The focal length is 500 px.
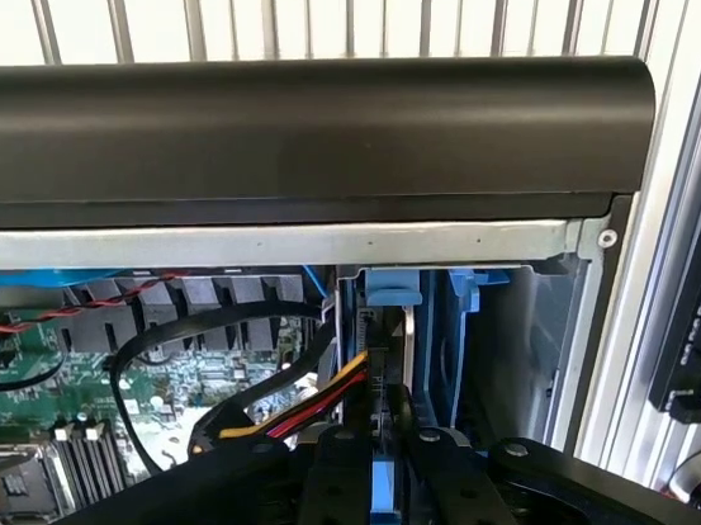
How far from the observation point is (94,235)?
126mm

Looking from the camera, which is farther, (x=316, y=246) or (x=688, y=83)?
(x=688, y=83)

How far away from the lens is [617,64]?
0.396ft

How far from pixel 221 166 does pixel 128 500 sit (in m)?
0.073

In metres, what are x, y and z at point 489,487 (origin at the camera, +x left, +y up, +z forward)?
(-0.024, -0.039, 0.086)

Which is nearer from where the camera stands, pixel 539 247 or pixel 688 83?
pixel 539 247

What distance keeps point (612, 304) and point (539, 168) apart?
269mm

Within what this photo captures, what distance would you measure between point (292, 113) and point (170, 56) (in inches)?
7.25

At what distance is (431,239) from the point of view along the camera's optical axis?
129 mm

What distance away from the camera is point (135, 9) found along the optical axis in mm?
254

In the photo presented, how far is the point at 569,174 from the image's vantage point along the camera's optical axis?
12.2 centimetres

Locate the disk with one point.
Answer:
(385, 491)

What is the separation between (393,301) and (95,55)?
0.223 metres

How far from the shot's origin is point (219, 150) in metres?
0.117

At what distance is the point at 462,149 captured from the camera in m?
0.119

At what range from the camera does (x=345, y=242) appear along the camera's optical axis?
0.128m

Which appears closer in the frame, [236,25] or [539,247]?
[539,247]

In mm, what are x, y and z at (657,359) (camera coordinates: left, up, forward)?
(-218, -69, 358)
